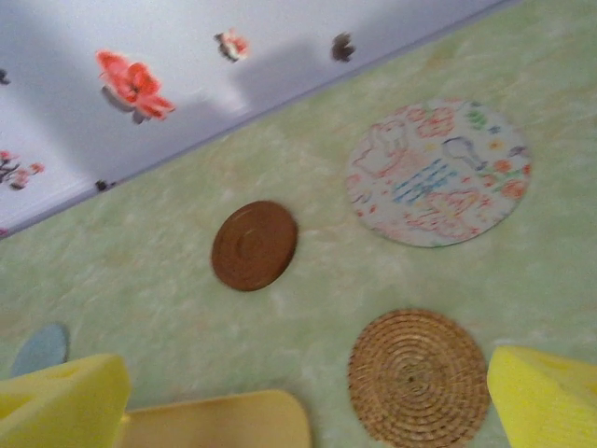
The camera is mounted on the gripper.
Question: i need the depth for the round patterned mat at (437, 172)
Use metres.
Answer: 0.359 m

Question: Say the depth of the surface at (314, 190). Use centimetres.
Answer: 42.0 cm

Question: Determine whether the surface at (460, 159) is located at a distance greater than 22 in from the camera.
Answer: no

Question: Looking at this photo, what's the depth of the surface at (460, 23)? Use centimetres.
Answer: 45.9 cm

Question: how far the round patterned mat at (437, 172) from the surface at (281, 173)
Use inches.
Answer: 7.4 in

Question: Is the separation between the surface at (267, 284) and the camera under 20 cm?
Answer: no

